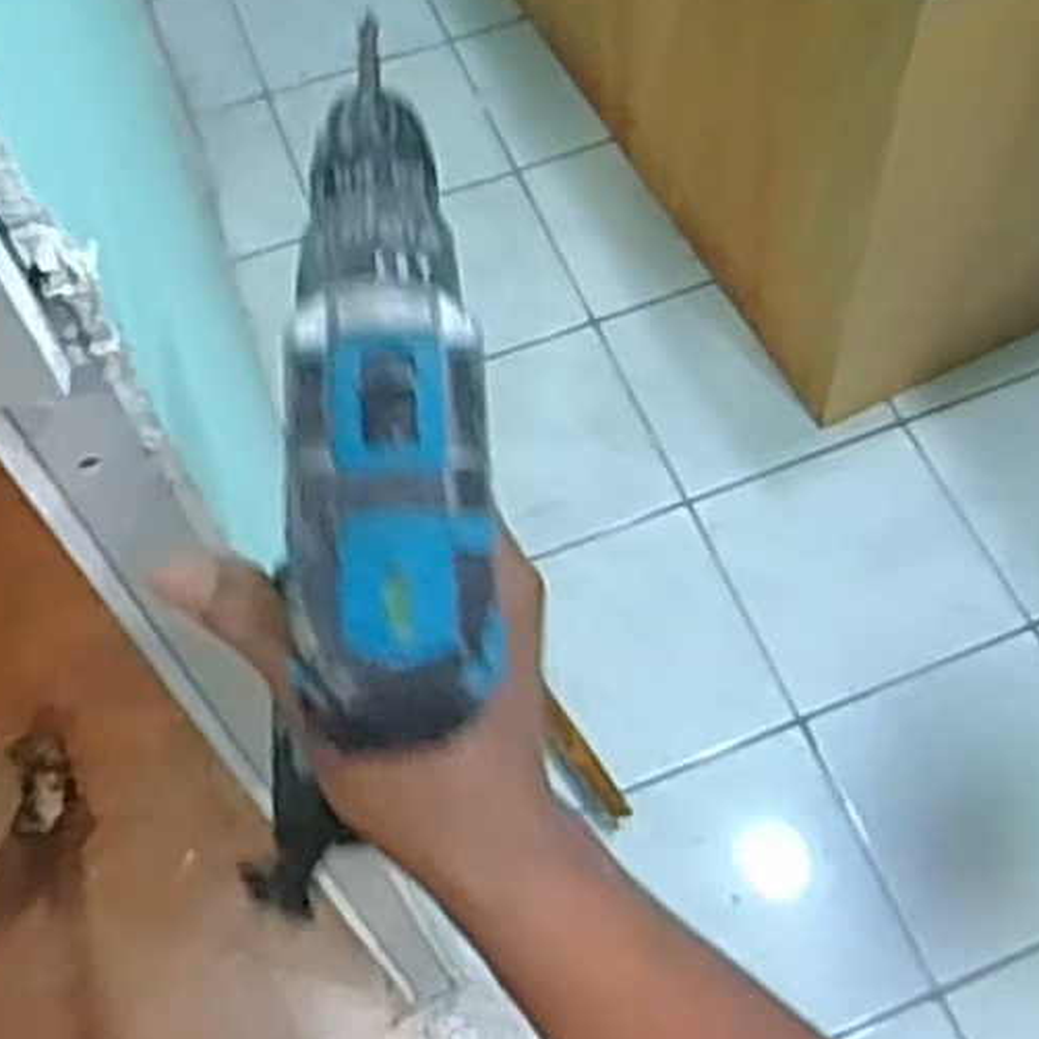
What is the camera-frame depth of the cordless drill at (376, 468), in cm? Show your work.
Edge pixels: (371, 13), (309, 912)
Physical size parallel to the image plane ≈ 28.4 cm
Size in the image = √((371 - 309)² + (912 - 13)²) = 901 px
Focal length ≈ 1370 px
Depth = focal length · physical size / size in the image = 1370 · 28.4 / 901 = 43.2 cm
